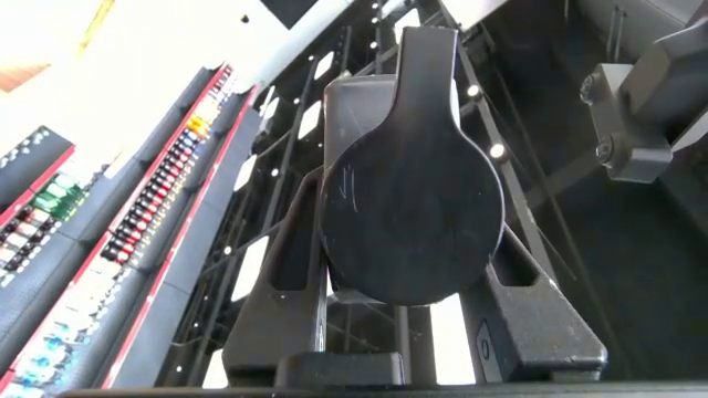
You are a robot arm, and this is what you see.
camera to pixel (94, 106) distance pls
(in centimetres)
78.5 centimetres
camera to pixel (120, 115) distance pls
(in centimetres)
80.0 centimetres
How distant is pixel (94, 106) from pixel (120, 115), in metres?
0.052 metres
